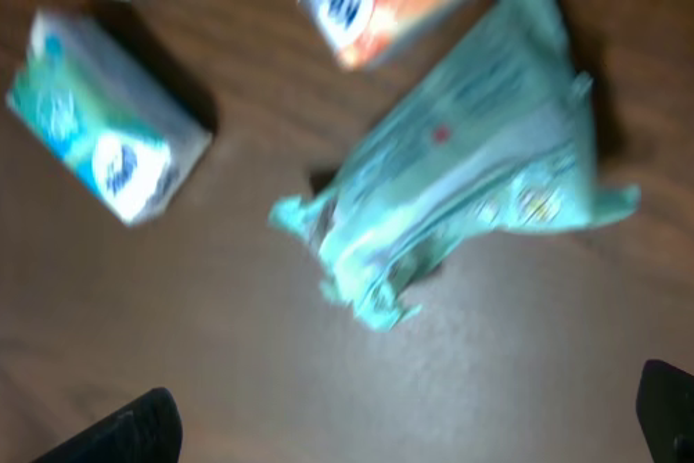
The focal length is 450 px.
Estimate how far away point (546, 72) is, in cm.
13.2
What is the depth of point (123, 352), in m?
0.278
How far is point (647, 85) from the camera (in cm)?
14.5
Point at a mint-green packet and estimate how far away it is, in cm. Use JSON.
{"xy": [473, 165], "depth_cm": 13.3}
